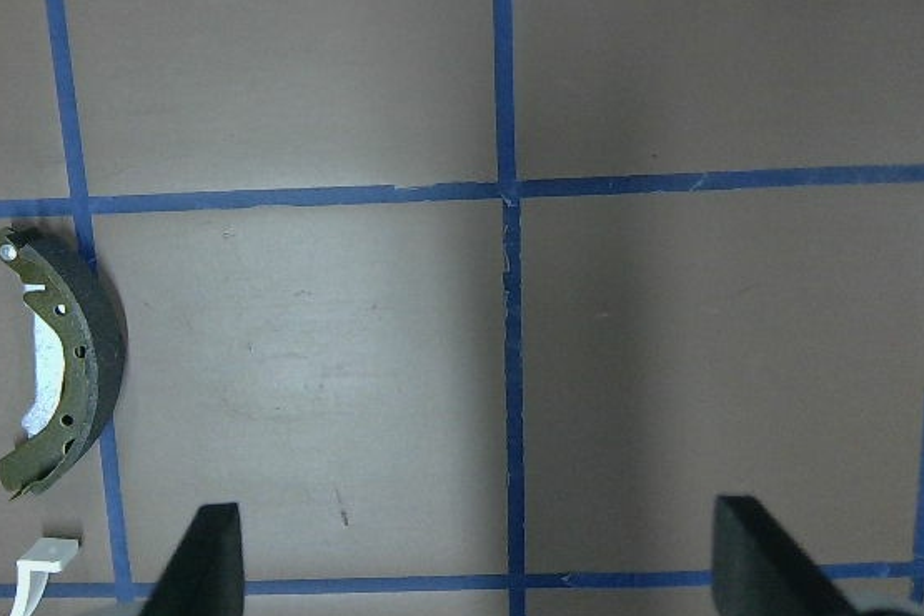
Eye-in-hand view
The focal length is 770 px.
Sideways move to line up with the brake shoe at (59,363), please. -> Roughly 21.4 centimeters left for the brake shoe at (59,363).
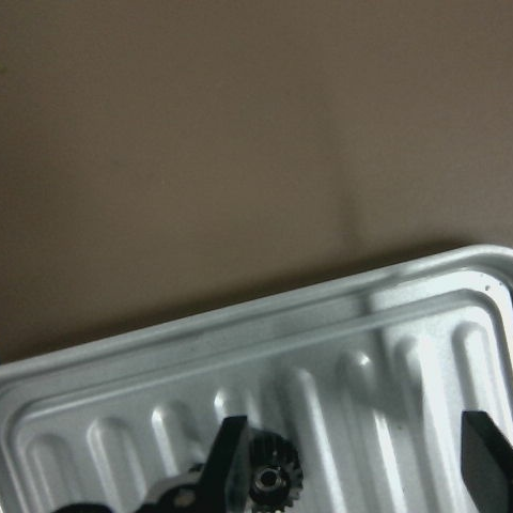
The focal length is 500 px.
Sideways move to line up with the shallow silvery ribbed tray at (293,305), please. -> Roughly 1.9 centimeters left for the shallow silvery ribbed tray at (293,305).
